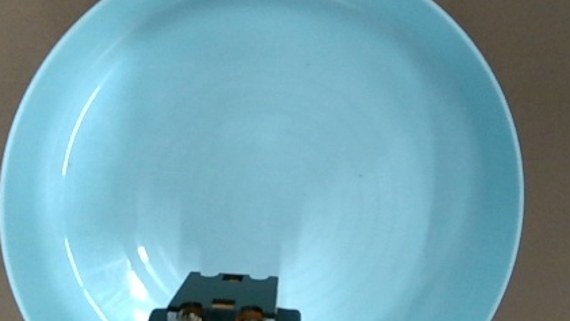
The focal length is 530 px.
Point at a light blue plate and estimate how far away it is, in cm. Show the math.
Location: (266, 109)
Endpoints: (6, 150), (522, 180)
Apparent span = √((522 - 6)² + (180 - 150)²) = 517 px
True span ≈ 18.0 cm
Depth = focal length × true span / apparent span = 530 × 18.0 / 517 = 18.5 cm
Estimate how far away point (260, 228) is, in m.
0.198
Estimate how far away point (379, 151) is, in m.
0.199
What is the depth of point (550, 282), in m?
0.220
